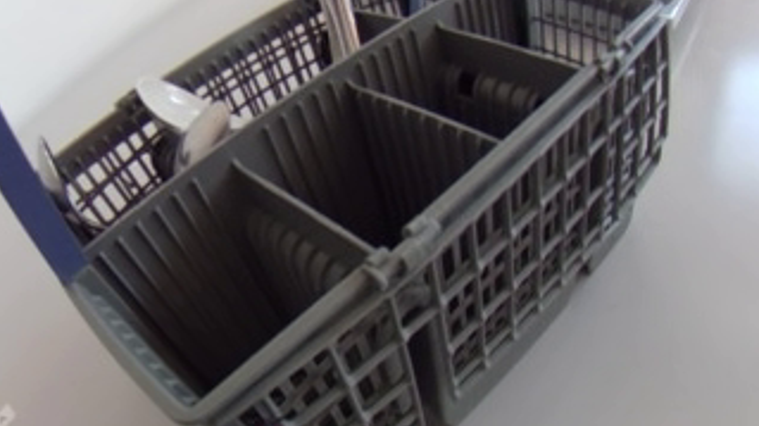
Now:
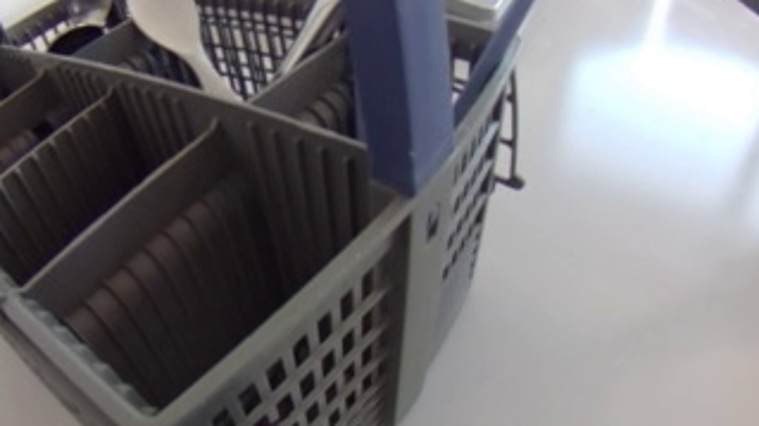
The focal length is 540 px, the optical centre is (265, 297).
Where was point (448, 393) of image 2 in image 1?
[613, 402]
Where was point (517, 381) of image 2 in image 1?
[675, 396]
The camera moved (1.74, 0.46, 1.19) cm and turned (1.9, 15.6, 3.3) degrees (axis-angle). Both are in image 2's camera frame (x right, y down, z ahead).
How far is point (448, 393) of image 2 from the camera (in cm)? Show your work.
Same point in image 1: (613, 402)
Lens distortion: too large to triangulate
Depth by eye: about 20.0 cm
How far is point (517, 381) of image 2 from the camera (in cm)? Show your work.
Same point in image 1: (675, 396)
Lens distortion: too large to triangulate
Depth by eye: about 19.7 cm
